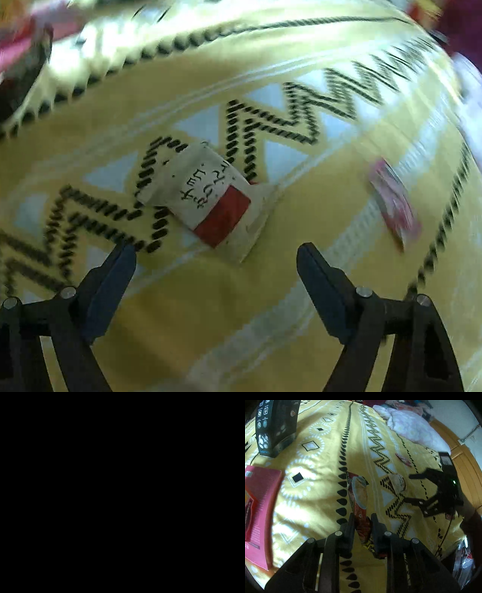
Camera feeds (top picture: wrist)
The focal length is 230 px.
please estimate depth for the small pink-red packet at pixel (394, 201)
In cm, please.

around 18.3 cm

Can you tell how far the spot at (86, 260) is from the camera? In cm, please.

around 11.5 cm

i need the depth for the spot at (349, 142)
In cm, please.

around 19.8 cm

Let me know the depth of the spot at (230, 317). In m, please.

around 0.125 m

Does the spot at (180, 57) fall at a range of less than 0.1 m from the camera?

no

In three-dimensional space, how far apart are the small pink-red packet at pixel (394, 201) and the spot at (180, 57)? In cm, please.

around 24.6 cm

